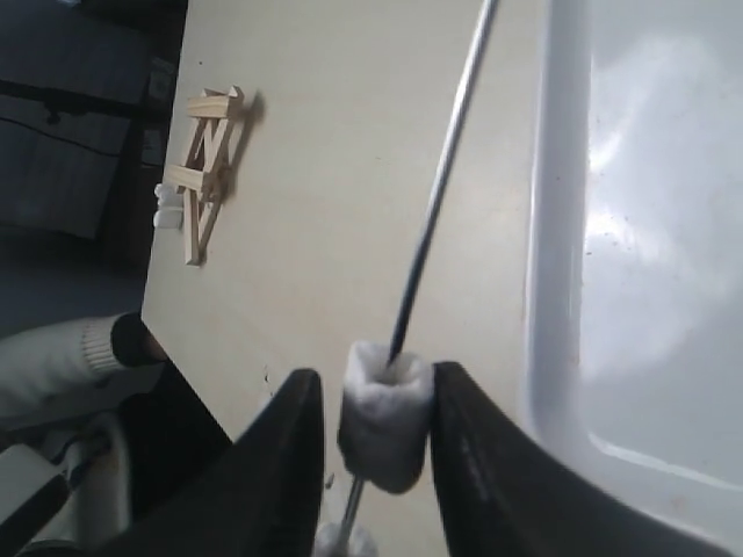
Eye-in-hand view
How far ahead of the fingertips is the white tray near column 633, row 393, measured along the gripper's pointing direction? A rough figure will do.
~7 cm
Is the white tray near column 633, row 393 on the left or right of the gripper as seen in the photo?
right
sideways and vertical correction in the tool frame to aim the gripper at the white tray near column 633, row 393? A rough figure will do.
right: 9 cm, down: 4 cm
